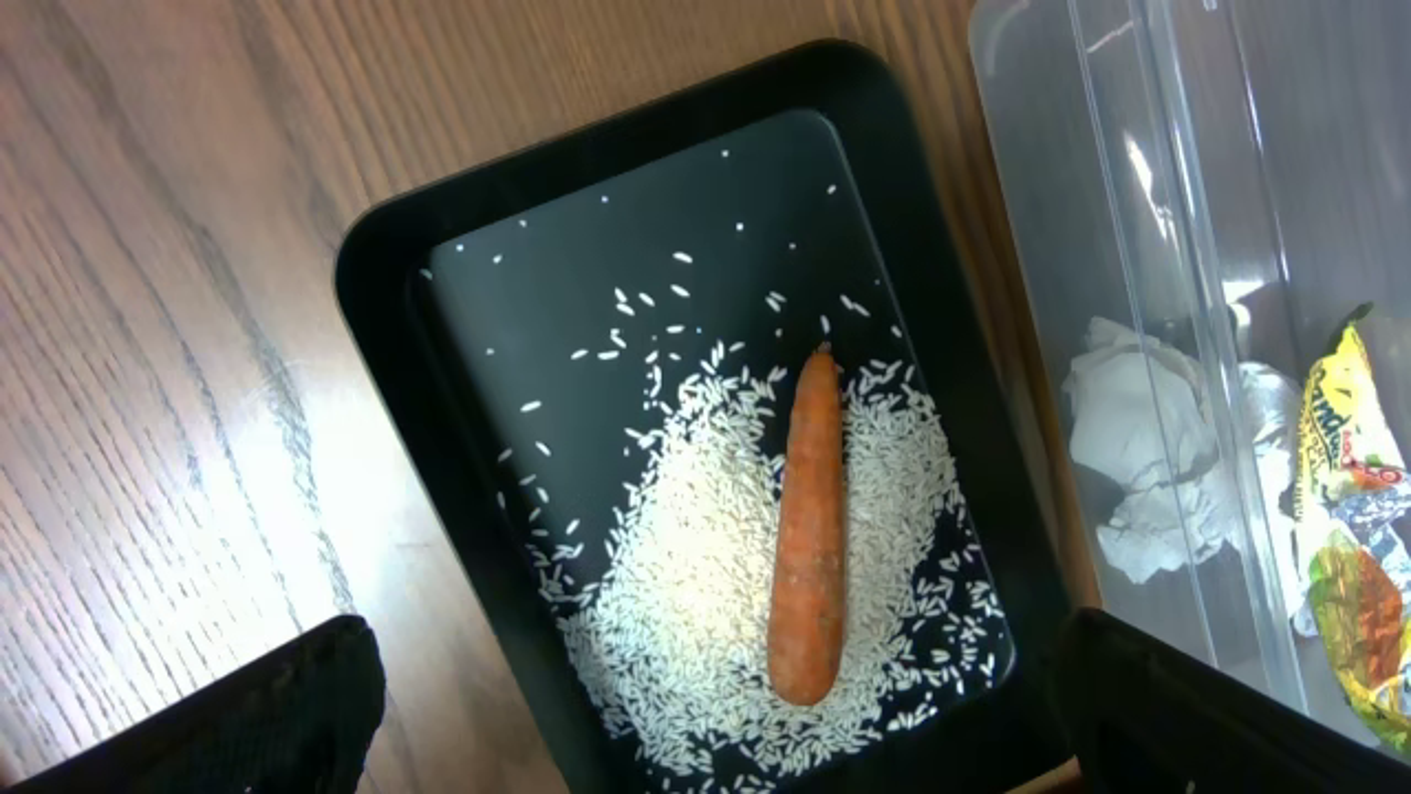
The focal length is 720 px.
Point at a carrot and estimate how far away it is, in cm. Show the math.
Pixel: (810, 565)
Endpoints: (799, 704), (831, 355)
Span in the image = √((831 − 799)² + (704 − 355)²) = 350 px
Physical span ≈ 12.9 cm
Distance from the camera = focal length × physical span ÷ span in the image = 720 × 12.9 ÷ 350 = 26.5 cm
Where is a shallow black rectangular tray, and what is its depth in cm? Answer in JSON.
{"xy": [821, 87], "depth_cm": 25.0}
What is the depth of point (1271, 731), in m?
0.062
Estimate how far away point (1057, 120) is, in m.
0.276
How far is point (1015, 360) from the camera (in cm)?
28.8
